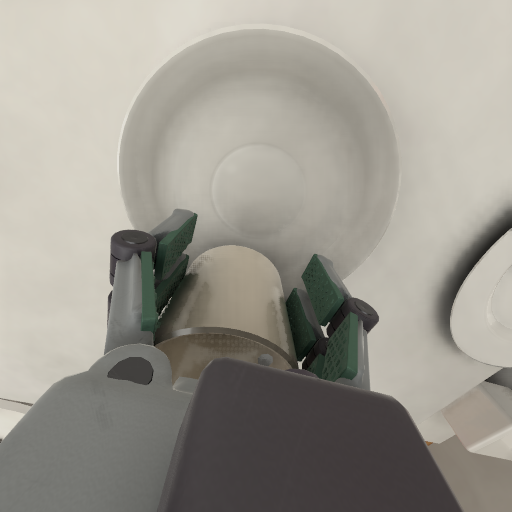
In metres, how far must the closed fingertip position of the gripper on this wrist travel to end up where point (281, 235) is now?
0.072

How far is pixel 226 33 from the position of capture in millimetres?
91

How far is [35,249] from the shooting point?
8.38 inches

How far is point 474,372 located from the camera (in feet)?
0.992

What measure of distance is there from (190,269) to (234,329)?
7.3 cm

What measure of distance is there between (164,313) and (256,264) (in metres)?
0.063

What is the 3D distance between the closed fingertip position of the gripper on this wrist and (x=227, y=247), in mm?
31

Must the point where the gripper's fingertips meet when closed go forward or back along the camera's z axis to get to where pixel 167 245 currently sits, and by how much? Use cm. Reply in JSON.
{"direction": "back", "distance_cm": 4.6}

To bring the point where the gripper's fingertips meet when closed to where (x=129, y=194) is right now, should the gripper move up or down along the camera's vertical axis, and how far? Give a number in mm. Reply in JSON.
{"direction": "up", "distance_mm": 54}

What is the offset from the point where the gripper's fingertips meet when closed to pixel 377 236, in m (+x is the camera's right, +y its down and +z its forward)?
(0.092, -0.026, 0.012)

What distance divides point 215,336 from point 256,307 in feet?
0.290

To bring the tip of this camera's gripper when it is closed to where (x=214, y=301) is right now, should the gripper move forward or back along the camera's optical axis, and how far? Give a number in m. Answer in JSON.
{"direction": "back", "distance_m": 0.034}

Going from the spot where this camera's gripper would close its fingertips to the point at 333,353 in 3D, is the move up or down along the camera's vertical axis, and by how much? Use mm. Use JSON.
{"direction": "down", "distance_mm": 26}

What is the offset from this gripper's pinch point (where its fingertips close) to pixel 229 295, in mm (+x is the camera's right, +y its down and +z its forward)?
(-6, 7, -30)

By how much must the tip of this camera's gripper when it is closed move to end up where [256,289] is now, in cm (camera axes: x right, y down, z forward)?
(0.7, 0.6, -1.8)

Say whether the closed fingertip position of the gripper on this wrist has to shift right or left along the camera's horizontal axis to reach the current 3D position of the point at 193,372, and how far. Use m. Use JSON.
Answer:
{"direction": "left", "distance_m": 0.036}

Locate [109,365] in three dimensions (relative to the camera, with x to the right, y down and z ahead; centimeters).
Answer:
(-3.0, 2.2, 4.3)

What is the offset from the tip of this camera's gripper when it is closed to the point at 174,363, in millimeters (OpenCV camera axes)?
(-46, 57, 0)

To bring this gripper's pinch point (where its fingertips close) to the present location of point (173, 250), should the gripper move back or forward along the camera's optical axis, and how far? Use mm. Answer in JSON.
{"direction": "back", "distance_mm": 34}

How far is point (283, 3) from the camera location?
12.9 cm
